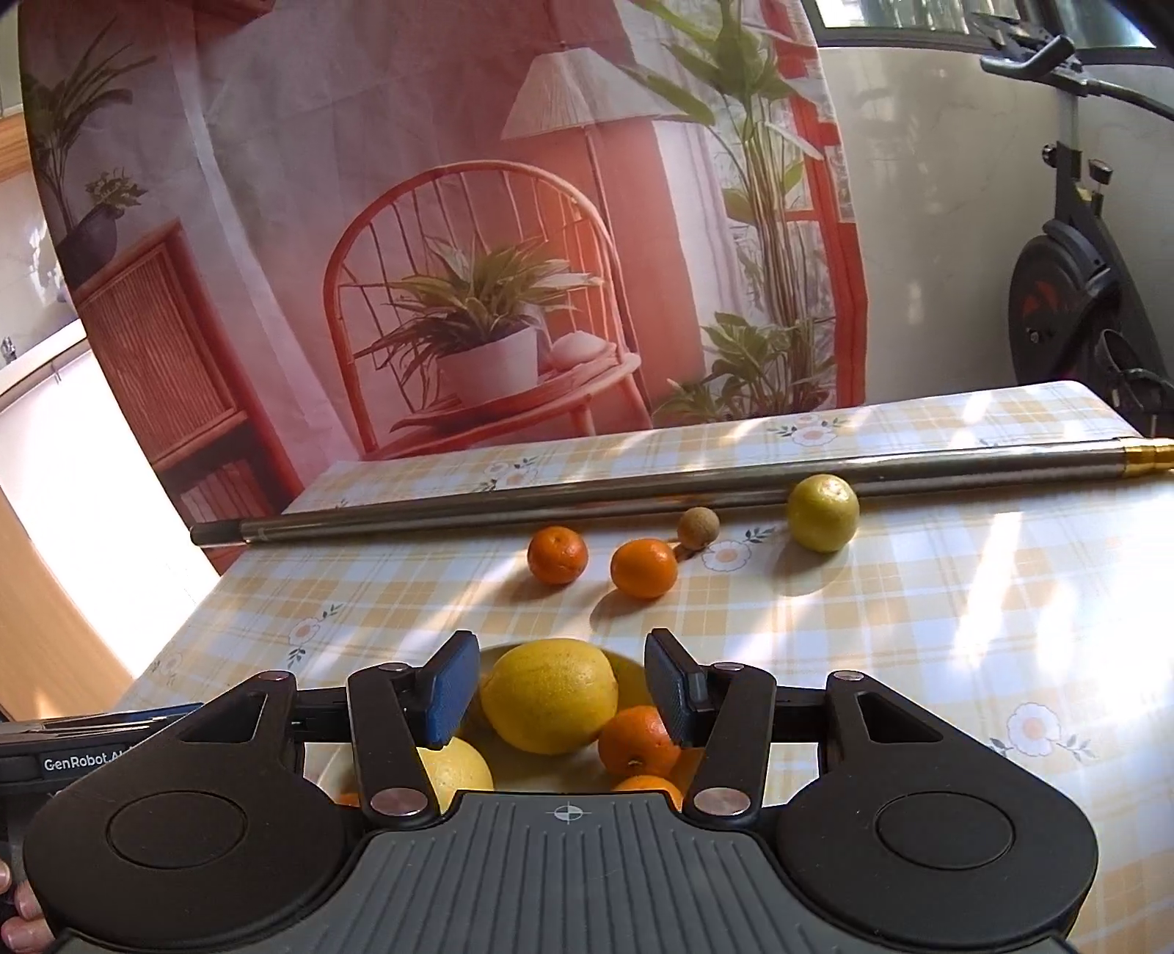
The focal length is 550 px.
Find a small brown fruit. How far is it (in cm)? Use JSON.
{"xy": [698, 527], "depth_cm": 34.0}
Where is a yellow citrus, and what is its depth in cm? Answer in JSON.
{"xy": [552, 694], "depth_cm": 22.7}
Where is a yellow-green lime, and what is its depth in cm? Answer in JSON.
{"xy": [822, 512], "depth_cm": 29.4}
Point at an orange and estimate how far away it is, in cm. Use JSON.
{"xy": [637, 742], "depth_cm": 21.1}
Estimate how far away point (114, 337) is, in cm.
52.3
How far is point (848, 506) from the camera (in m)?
0.291
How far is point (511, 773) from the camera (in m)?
0.245
